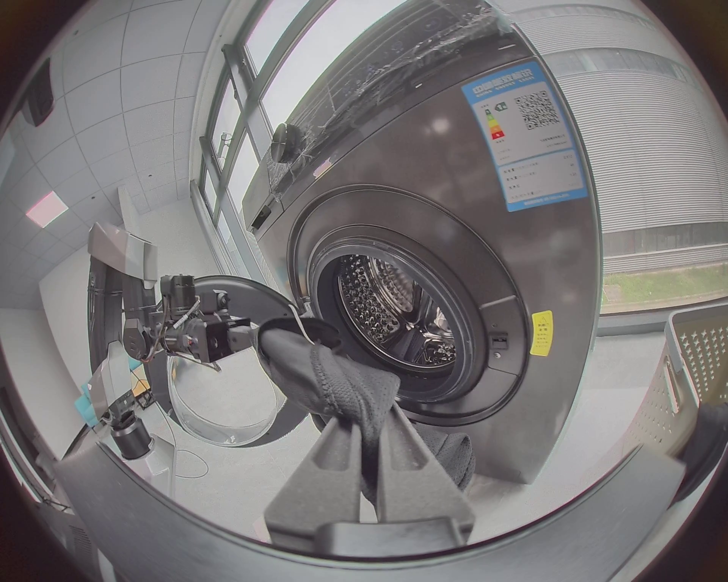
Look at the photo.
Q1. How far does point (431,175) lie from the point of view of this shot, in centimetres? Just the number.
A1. 15.5

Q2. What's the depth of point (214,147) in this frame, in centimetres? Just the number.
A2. 186.5

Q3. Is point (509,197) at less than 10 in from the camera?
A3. yep

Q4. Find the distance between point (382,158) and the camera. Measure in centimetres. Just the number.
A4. 17.3

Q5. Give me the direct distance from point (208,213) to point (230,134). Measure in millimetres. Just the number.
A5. 2180

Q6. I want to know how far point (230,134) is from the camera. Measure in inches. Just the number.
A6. 56.3

